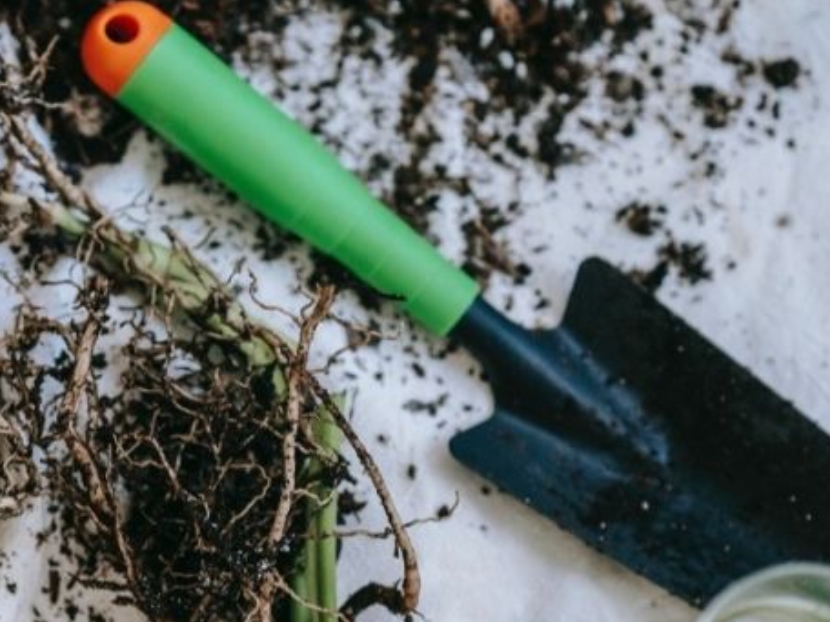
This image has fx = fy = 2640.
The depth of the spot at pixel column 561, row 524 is 767 mm.
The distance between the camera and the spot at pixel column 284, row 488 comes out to 712 mm.
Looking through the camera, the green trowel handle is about 746 mm away.
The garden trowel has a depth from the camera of 769 mm.
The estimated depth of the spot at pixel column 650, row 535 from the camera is 765 mm.
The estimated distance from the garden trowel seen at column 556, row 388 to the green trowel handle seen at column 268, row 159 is 109 mm.
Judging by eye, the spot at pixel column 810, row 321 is 788 mm from the camera.
